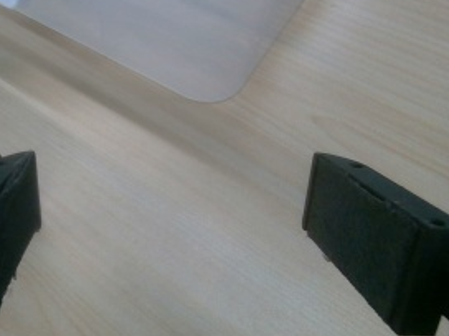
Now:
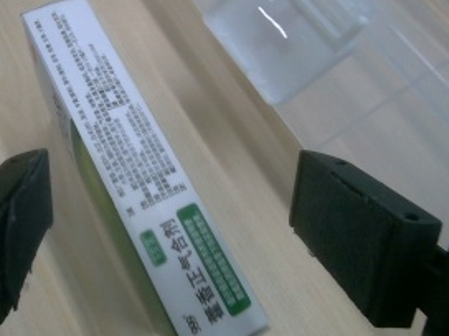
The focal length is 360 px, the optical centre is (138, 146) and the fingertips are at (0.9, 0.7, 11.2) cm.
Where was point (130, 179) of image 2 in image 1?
out of view
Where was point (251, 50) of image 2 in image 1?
out of view
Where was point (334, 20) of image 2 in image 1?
out of view
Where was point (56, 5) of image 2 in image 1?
out of view
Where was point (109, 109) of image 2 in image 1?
out of view
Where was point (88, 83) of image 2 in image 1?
out of view
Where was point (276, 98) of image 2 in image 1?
[14, 0]
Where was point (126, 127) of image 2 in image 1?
out of view
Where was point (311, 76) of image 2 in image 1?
out of view
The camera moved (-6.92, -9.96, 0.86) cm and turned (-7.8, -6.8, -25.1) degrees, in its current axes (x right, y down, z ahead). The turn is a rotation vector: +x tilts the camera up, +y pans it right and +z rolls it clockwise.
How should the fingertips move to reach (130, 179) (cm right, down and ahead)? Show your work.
Same point in image 1: out of view, so can't triangulate
Depth by eye ≈ 11.9 cm
Right of the camera = (x - centre x) × depth / focal length = (130 - 138) × 11.9 / 360 = -0.3 cm
Down from the camera = (y - centre y) × depth / focal length = (179 - 146) × 11.9 / 360 = 1.1 cm
Offset = (right, down, depth) - fingertips = (-0.3, 1.1, 11.9) - (0.9, 0.7, 11.2) = (-1.2, 0.4, 0.7) cm
Is that point where the fingertips would close? yes
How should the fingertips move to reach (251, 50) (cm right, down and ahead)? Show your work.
Same point in image 1: out of view, so can't triangulate
Depth by eye ≈ 18.9 cm
Right of the camera = (x - centre x) × depth / focal length = (251 - 138) × 18.9 / 360 = 5.9 cm
Down from the camera = (y - centre y) × depth / focal length = (50 - 146) × 18.9 / 360 = -5.0 cm
Offset = (right, down, depth) - fingertips = (5.9, -5.0, 18.9) - (0.9, 0.7, 11.2) = (5.0, -5.7, 7.7) cm
Is that point where the fingertips would close? no
